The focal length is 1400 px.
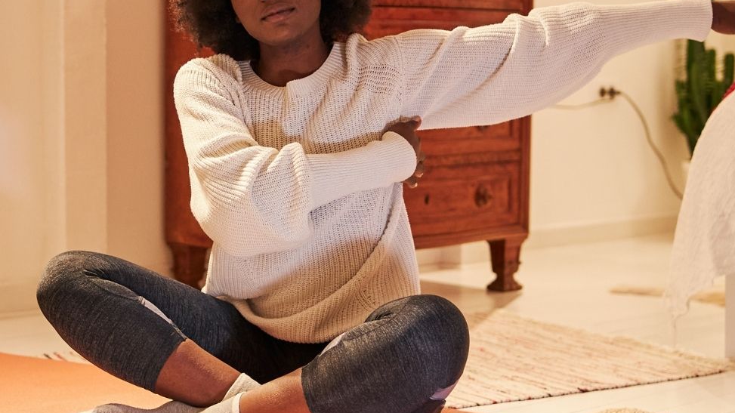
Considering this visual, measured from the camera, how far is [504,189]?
4.35m

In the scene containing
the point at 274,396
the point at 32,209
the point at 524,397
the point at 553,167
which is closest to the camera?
the point at 274,396

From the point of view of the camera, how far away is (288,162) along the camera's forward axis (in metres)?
2.09

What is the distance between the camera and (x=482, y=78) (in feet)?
7.72

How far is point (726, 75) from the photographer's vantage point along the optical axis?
5.85 m

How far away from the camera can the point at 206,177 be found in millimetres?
2151

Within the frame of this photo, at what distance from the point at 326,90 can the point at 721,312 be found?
1.96 meters

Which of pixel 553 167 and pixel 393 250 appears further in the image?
pixel 553 167

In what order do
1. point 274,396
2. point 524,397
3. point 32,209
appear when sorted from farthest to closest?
point 32,209, point 524,397, point 274,396

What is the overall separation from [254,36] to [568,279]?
239 cm

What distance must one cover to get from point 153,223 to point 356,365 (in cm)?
211

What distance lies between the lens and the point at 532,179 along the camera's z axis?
209 inches

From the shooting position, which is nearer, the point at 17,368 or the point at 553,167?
the point at 17,368

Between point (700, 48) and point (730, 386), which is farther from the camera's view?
point (700, 48)

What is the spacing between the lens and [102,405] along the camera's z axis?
7.42ft

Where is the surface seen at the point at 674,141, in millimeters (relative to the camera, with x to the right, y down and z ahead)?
(1253, -265, 5907)

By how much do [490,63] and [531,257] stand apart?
279 centimetres

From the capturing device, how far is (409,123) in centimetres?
232

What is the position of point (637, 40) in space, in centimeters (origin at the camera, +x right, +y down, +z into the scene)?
(44, -27, 236)

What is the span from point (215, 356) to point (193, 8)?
62 cm

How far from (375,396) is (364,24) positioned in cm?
74

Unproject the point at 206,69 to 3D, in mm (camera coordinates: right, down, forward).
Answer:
(-269, -230, 2334)

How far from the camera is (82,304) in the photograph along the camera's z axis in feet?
7.19
